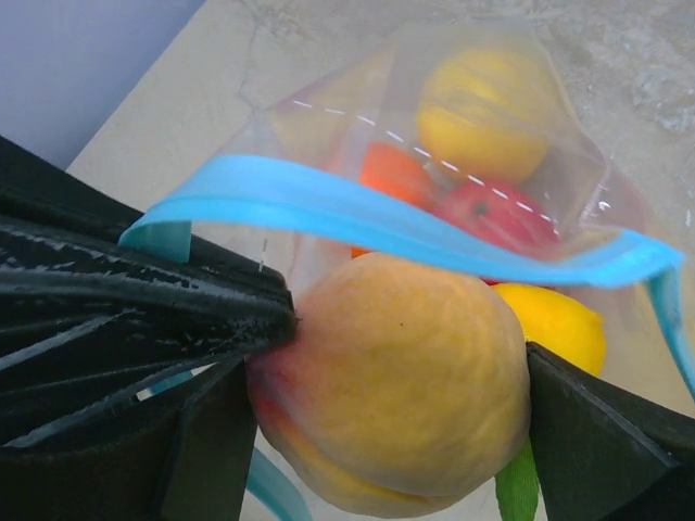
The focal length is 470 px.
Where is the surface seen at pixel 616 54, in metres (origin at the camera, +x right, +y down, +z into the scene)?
(0.164, -0.126, 0.272)

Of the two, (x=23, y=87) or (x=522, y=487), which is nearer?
(x=522, y=487)

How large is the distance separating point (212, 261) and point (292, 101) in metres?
0.302

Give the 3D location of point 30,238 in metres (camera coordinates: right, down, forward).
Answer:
(-0.051, -0.004, 0.082)

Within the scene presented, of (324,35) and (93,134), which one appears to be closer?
(324,35)

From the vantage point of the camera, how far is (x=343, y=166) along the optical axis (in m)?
0.339

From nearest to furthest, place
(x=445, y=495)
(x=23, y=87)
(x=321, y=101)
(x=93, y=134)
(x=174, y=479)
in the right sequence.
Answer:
(x=174, y=479), (x=445, y=495), (x=321, y=101), (x=23, y=87), (x=93, y=134)

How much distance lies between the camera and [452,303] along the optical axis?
0.111 m

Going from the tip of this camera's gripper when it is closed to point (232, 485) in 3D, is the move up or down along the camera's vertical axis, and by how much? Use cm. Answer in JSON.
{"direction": "down", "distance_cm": 2.8}

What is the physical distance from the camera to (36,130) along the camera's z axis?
1.585 ft

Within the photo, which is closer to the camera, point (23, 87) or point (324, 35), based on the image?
point (324, 35)

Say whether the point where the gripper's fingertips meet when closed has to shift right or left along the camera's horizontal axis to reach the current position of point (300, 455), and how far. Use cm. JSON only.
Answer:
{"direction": "left", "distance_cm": 2.6}

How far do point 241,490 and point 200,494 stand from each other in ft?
0.093

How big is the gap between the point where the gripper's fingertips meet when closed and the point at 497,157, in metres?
0.183

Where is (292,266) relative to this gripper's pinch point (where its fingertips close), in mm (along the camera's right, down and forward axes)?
(-53, -24, 198)

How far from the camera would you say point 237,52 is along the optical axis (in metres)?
0.419

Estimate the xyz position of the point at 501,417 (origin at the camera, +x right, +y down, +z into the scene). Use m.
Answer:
(0.037, 0.038, 0.110)

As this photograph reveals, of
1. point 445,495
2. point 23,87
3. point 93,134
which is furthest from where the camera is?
point 93,134

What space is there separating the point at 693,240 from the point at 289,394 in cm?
24.1

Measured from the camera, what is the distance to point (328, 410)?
0.110 metres

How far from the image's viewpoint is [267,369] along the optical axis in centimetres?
11.9

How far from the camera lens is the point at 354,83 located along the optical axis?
0.355 m

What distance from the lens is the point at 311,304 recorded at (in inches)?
4.68

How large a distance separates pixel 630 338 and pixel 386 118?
8.44 inches

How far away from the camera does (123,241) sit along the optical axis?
0.302 ft

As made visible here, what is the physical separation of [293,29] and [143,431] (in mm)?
383

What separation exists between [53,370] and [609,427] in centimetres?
10.7
